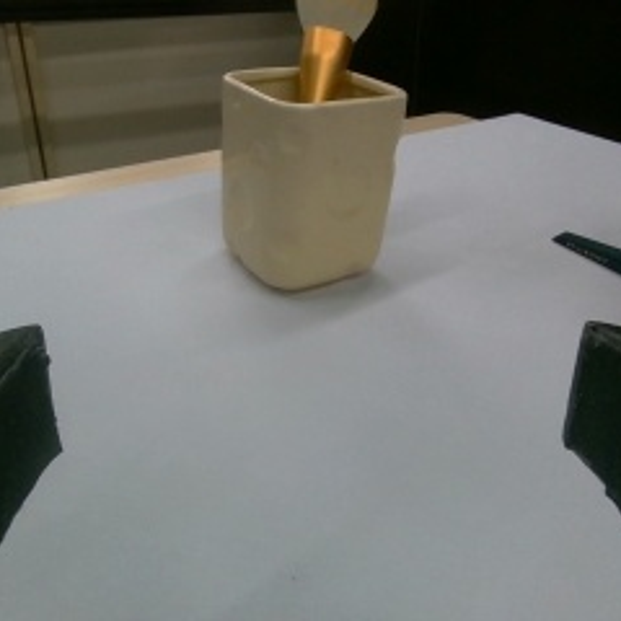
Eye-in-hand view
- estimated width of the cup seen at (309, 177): 9 centimetres
